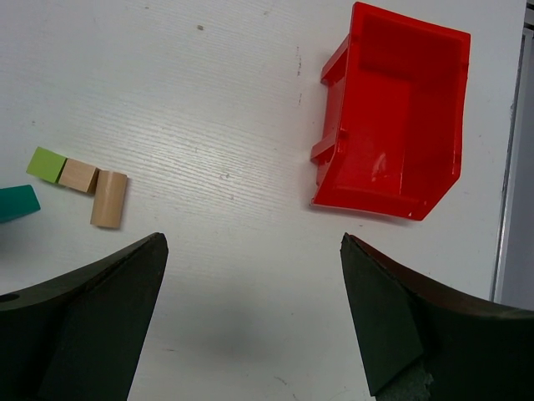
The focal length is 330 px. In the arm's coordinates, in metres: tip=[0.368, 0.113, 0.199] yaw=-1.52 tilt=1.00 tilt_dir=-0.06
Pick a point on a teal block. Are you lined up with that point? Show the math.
Teal block: pixel (17, 203)
Where the gripper would land if lowered straight down: (229, 241)
Error right in the image ≈ -0.191 m
Error up in the image ≈ 0.032 m
Image right, in the arm's axes = (cos(yaw), sin(yaw)) = (cos(-1.52), sin(-1.52)) = (0.051, -0.999)
Image up, in the arm's axes = (-sin(yaw), cos(yaw)) = (0.999, 0.051)
Move = error right × image right + error up × image up = -0.191 × (0.051, -0.999) + 0.032 × (0.999, 0.051) = (0.022, 0.192) m
Target = tip + move = (0.368, 0.113) + (0.022, 0.192) = (0.390, 0.305) m
Distance to move = √(0.022² + 0.192²) = 0.193 m
Lined up (within 0.02 m)? 0.193 ≥ 0.02, so no
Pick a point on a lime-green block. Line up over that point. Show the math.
Lime-green block: pixel (46, 164)
Where the gripper would land if lowered straight down: (229, 241)
Error right in the image ≈ -0.162 m
Error up in the image ≈ 0.065 m
Image right, in the arm's axes = (cos(yaw), sin(yaw)) = (cos(-1.52), sin(-1.52)) = (0.051, -0.999)
Image up, in the arm's axes = (-sin(yaw), cos(yaw)) = (0.999, 0.051)
Move = error right × image right + error up × image up = -0.162 × (0.051, -0.999) + 0.065 × (0.999, 0.051) = (0.057, 0.165) m
Target = tip + move = (0.368, 0.113) + (0.057, 0.165) = (0.425, 0.278) m
Distance to move = √(0.057² + 0.165²) = 0.175 m
Lined up before moving (within 0.02 m)? 0.175 ≥ 0.02, so no
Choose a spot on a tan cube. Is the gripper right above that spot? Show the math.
Tan cube: pixel (79, 175)
Where the gripper would land if lowered straight down: (229, 241)
Error right in the image ≈ -0.134 m
Error up in the image ≈ 0.056 m
Image right, in the arm's axes = (cos(yaw), sin(yaw)) = (cos(-1.52), sin(-1.52)) = (0.051, -0.999)
Image up, in the arm's axes = (-sin(yaw), cos(yaw)) = (0.999, 0.051)
Move = error right × image right + error up × image up = -0.134 × (0.051, -0.999) + 0.056 × (0.999, 0.051) = (0.049, 0.137) m
Target = tip + move = (0.368, 0.113) + (0.049, 0.137) = (0.417, 0.250) m
Distance to move = √(0.049² + 0.137²) = 0.145 m
Lined up (within 0.02 m)? 0.145 ≥ 0.02, so no
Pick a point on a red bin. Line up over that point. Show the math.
Red bin: pixel (392, 117)
Where the gripper would land if lowered straight down: (229, 241)
Error right in the image ≈ 0.178 m
Error up in the image ≈ 0.138 m
Image right, in the arm's axes = (cos(yaw), sin(yaw)) = (cos(-1.52), sin(-1.52)) = (0.051, -0.999)
Image up, in the arm's axes = (-sin(yaw), cos(yaw)) = (0.999, 0.051)
Move = error right × image right + error up × image up = 0.178 × (0.051, -0.999) + 0.138 × (0.999, 0.051) = (0.147, -0.171) m
Target = tip + move = (0.368, 0.113) + (0.147, -0.171) = (0.515, -0.058) m
Distance to move = √(0.147² + (-0.171)²) = 0.225 m
Lined up before moving (within 0.02 m)? 0.225 ≥ 0.02, so no
